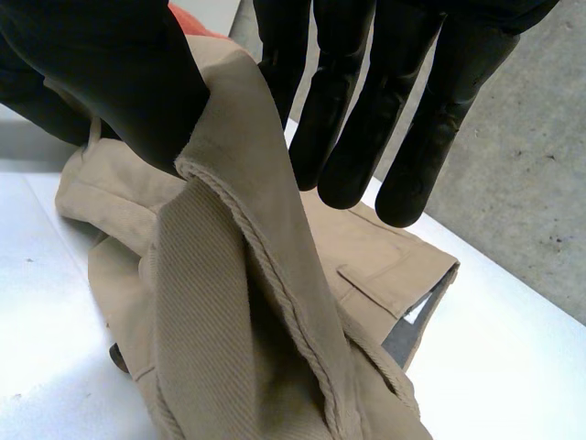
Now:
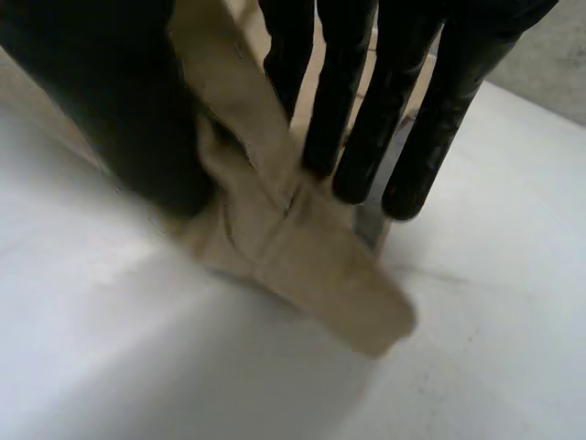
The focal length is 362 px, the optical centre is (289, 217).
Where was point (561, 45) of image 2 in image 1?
[541, 229]
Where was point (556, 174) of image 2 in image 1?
[550, 396]
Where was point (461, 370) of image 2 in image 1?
out of view
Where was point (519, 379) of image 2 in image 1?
out of view
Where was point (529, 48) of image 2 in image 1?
[512, 224]
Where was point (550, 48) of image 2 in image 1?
[531, 229]
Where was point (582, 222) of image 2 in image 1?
out of view
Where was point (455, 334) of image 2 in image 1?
out of view
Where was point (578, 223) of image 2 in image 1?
out of view
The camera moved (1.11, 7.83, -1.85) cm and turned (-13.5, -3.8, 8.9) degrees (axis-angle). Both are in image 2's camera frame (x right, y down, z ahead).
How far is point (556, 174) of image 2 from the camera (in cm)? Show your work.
Same point in image 1: (550, 396)
Lens distortion: small
With the camera's turn undone = (550, 396) rotated by (13.5, 3.8, -8.9) degrees = (586, 264)
Parallax in y = 264 − 174 = 90 px
Pixels from centre = 264 − 217 = 47 px
Depth = (focal length × move down − pixels from centre × move ahead) / parallax = (362 × 7.83 − 47 × (-1.85)) / 90 = (2834.46 − (-86.95)) / 90 = 2921.41 / 90 = 32.5 cm
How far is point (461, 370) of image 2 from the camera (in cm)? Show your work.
Same point in image 1: out of view, so can't triangulate
Depth by eye ≈ 13.6 cm
